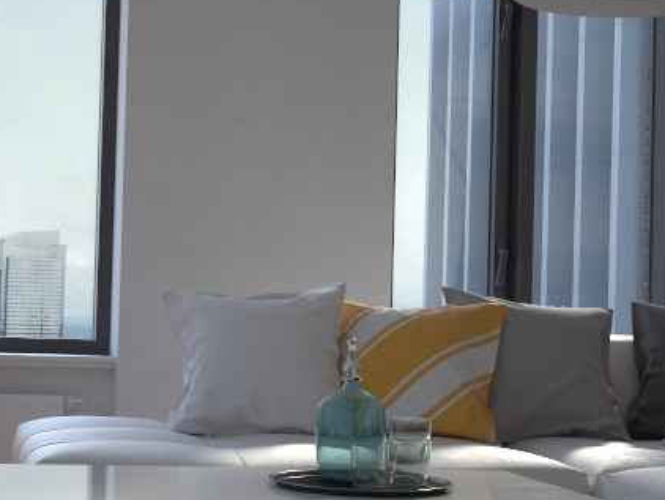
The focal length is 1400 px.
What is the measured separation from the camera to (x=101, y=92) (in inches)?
212

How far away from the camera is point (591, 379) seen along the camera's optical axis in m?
4.09

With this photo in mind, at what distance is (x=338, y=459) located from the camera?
255cm

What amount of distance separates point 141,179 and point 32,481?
2.67 metres

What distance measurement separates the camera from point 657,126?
19.5 ft

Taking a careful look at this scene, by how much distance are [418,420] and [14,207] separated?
3074 mm

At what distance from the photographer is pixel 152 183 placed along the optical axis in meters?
4.99

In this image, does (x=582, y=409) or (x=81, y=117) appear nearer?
(x=582, y=409)

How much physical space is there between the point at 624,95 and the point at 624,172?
320mm

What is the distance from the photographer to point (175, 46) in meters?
5.03

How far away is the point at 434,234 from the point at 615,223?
78 centimetres

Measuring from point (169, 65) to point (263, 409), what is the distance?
1684mm

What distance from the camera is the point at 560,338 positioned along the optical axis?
4.13m

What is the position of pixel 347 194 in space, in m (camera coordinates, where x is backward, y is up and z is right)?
(-5.16, 0.20, 0.05)

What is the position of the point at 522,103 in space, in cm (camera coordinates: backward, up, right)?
(-571, 58, 75)

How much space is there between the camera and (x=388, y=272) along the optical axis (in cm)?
518

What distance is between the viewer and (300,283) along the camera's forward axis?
5.10 meters

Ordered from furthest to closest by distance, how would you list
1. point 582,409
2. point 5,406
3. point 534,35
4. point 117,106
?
point 534,35
point 117,106
point 5,406
point 582,409

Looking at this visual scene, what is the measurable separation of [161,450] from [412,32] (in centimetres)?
292

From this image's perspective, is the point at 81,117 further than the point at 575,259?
No

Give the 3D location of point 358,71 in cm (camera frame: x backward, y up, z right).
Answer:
(-519, 65, 9)

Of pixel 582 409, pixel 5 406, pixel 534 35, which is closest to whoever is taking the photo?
pixel 582 409

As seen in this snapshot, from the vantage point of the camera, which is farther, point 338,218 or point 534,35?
point 534,35
